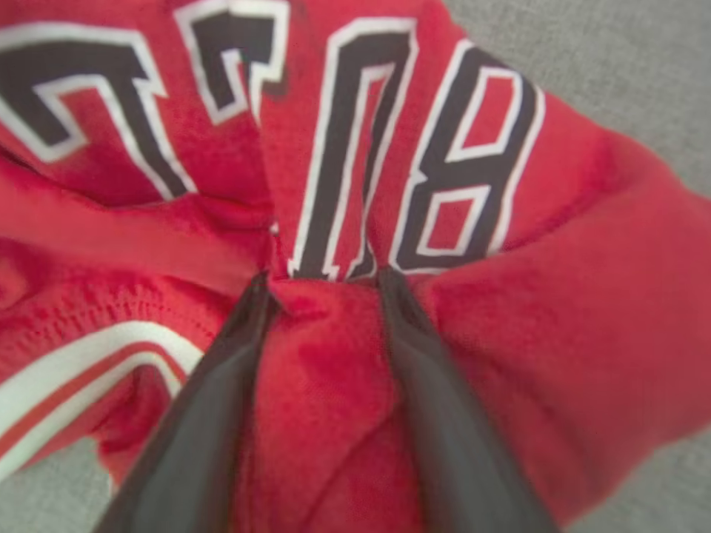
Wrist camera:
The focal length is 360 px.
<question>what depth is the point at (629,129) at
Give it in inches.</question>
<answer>3.7 in</answer>
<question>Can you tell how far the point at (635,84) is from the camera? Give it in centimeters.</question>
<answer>9.4 cm</answer>
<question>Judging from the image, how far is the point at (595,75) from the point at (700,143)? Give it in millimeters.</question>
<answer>32 mm</answer>
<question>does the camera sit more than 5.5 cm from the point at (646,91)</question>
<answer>yes</answer>
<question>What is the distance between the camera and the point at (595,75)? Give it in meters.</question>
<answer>0.095 m</answer>
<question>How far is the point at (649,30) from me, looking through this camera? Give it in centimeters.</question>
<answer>9.4 cm</answer>
